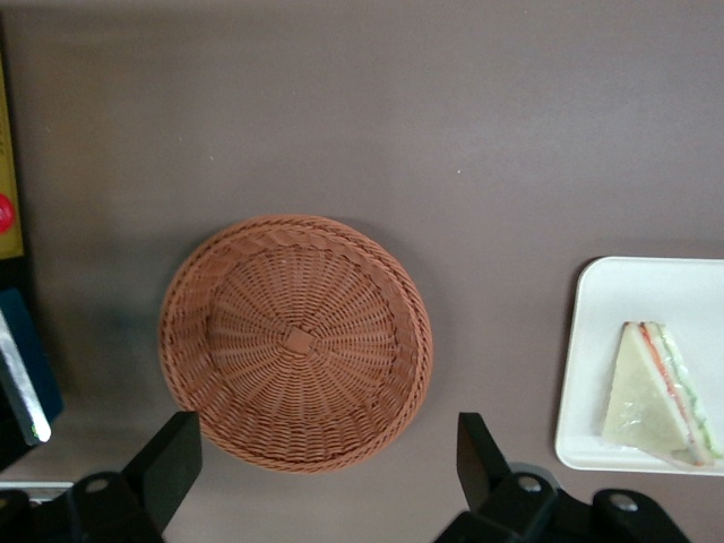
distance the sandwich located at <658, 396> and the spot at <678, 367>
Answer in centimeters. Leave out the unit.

4.2

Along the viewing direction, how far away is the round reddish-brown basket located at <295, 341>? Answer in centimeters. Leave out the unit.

50.0

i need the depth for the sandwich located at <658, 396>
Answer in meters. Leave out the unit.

0.480

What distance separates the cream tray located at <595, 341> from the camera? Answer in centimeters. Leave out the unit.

50.4

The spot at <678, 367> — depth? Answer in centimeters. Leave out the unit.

48.8

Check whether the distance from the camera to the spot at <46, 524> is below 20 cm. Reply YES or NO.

YES

